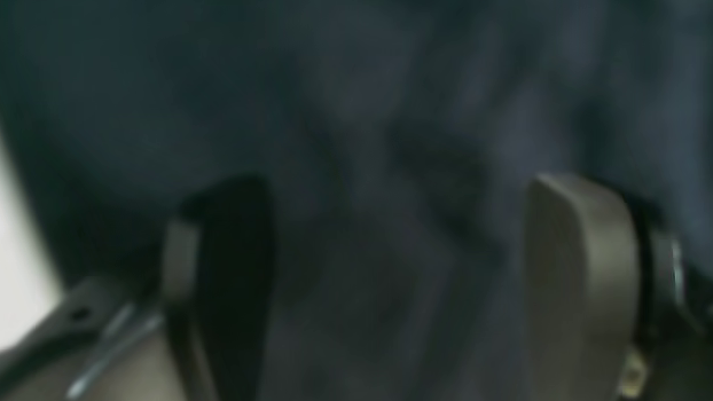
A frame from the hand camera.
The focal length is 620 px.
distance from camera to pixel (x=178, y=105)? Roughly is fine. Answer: Roughly 0.12 metres.
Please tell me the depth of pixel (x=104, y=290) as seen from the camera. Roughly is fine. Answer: 0.09 metres.
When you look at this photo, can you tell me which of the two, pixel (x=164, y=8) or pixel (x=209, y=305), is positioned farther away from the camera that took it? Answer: Pixel (x=164, y=8), it's more distant.
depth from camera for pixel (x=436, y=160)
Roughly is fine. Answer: It's about 0.13 metres away.
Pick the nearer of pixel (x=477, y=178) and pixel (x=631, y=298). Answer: It's pixel (x=631, y=298).
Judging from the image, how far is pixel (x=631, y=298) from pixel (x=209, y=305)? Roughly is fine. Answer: The distance is about 0.06 metres.
